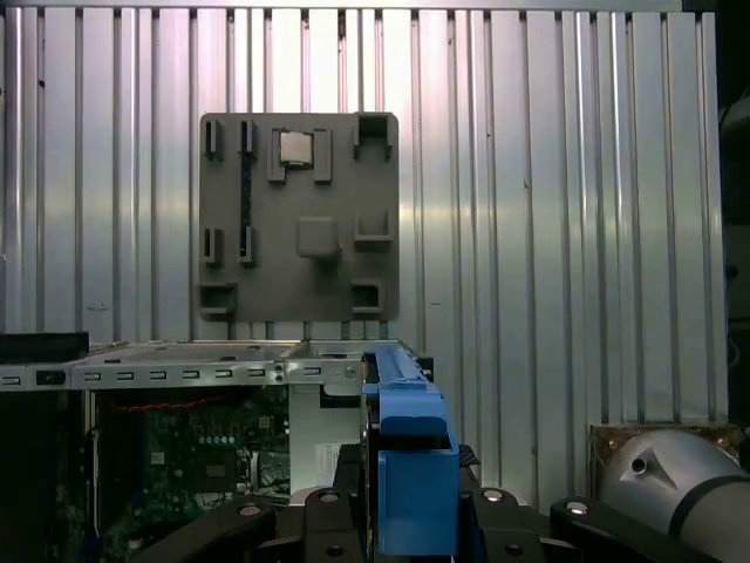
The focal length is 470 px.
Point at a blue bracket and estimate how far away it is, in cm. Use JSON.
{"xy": [417, 480], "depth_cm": 11.7}
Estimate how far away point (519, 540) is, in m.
0.094
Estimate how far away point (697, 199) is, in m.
0.513
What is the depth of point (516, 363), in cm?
49.8
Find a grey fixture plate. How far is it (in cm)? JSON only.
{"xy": [300, 187], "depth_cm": 48.7}
